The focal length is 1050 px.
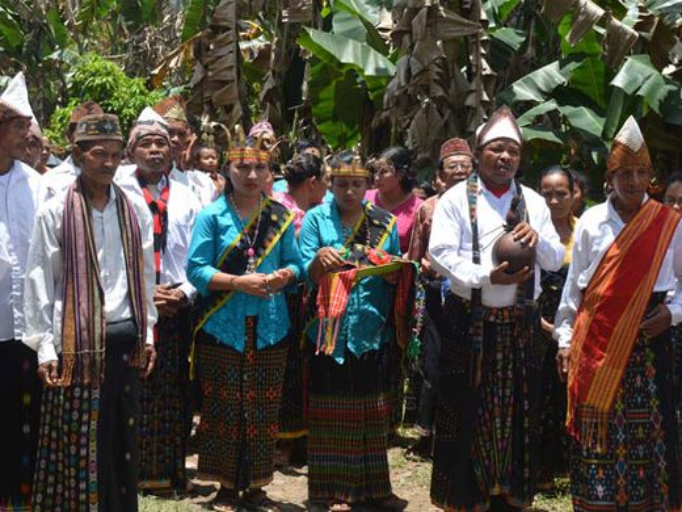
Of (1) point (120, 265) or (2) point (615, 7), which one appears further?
(2) point (615, 7)

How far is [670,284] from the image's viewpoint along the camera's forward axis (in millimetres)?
5201

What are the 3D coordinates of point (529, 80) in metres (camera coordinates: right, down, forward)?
(1.70, -1.58, 9.37)

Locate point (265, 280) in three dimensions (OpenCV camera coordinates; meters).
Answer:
(-0.42, 0.14, 5.95)

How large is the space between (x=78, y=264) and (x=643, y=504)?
2942 millimetres

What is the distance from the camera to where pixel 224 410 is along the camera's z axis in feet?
20.3

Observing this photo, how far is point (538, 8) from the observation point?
10.6 metres

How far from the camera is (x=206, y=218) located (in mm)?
6134

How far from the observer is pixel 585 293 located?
527 cm

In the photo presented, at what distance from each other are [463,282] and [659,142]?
4.34 m

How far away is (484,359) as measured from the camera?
5.57 metres

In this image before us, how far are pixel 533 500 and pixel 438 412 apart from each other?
86cm

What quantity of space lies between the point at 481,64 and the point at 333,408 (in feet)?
13.9

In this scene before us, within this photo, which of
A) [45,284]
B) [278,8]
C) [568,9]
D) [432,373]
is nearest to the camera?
[45,284]

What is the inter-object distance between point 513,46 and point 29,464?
259 inches

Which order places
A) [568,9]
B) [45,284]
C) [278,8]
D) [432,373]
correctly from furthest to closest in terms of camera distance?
[278,8], [568,9], [432,373], [45,284]

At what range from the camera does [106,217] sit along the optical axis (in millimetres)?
5011

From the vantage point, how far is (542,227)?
5643 mm

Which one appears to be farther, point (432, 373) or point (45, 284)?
point (432, 373)

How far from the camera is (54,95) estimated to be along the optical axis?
21.3 metres

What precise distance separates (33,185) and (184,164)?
3200 millimetres

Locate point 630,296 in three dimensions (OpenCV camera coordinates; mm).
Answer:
(1420, 197, 5071)

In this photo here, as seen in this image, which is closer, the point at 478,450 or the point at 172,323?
the point at 478,450
